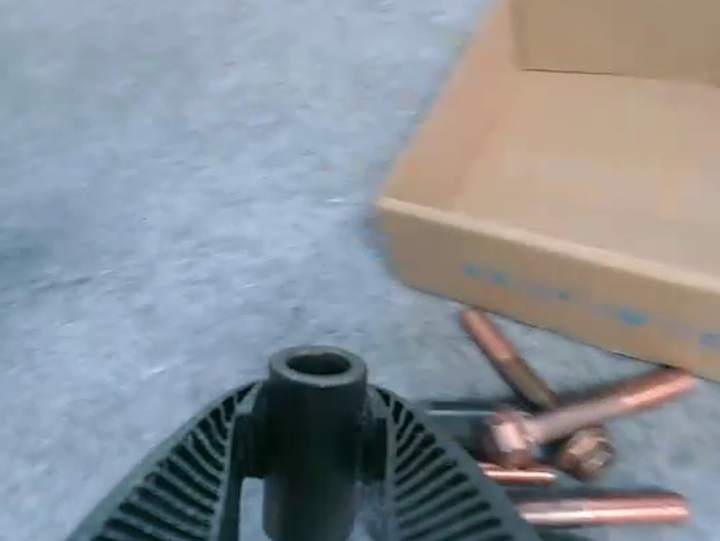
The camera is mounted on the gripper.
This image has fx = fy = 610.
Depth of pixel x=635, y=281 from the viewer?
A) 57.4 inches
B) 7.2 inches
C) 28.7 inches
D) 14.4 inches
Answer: B
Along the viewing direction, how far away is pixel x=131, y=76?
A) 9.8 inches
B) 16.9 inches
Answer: B
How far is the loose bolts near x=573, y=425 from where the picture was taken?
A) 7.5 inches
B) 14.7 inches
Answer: A
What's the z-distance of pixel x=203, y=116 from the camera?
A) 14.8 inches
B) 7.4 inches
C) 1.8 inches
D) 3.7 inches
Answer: A
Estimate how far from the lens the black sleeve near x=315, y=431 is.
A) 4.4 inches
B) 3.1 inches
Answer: A
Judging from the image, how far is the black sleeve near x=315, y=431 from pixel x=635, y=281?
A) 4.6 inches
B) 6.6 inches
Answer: A
